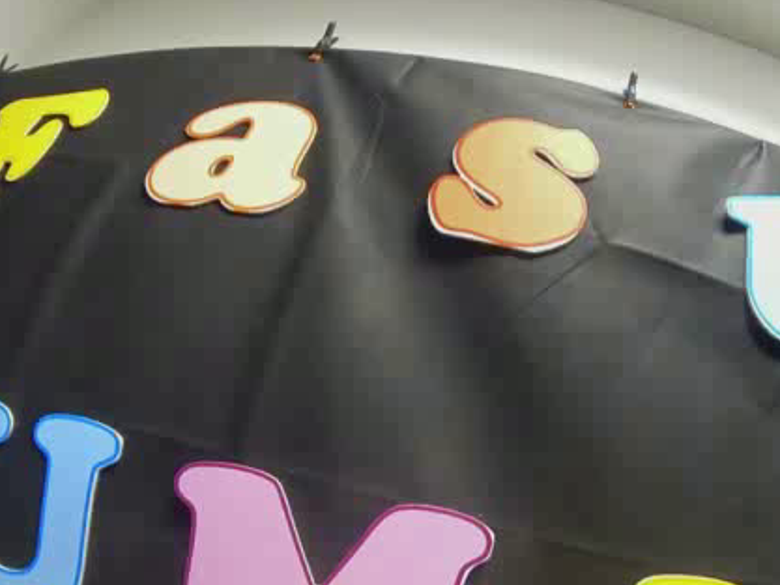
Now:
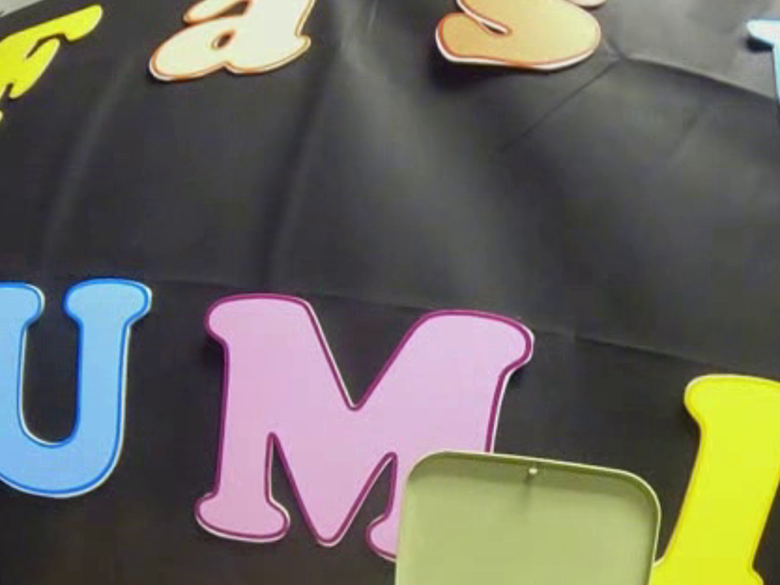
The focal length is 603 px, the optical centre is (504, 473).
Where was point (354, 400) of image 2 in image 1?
[317, 581]
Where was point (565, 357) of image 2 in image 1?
[522, 556]
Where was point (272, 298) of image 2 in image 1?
[243, 469]
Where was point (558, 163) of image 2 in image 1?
[532, 357]
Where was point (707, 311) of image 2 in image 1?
[660, 514]
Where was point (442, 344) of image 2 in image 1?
[406, 538]
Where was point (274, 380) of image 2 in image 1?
[239, 552]
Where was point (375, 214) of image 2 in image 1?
[351, 393]
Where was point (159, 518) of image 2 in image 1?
out of view
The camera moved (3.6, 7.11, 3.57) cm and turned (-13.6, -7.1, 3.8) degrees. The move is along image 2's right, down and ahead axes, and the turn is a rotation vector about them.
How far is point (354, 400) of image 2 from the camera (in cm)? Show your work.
Match in image 1: (317, 581)
Lens distortion: too large to triangulate
Estimated depth ≈ 58.6 cm
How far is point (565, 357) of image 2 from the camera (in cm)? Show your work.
Match in image 1: (522, 556)
Lens distortion: too large to triangulate
Estimated depth ≈ 57.6 cm
